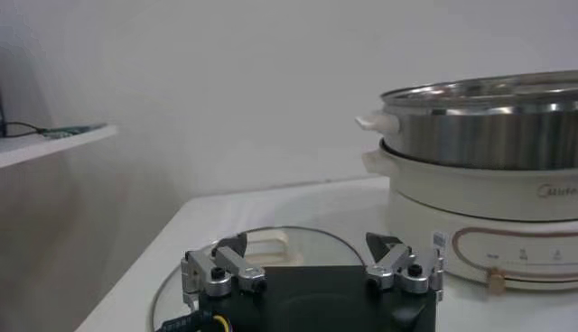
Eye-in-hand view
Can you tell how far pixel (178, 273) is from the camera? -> Maybe 17.3 inches.
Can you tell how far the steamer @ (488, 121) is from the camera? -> Maybe 11.0 inches.
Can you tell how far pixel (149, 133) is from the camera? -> Maybe 28.3 inches.
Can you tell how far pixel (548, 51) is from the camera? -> Maybe 25.9 inches.
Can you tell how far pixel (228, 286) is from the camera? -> Maybe 6.2 inches.
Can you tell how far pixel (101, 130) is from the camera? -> Maybe 22.1 inches.
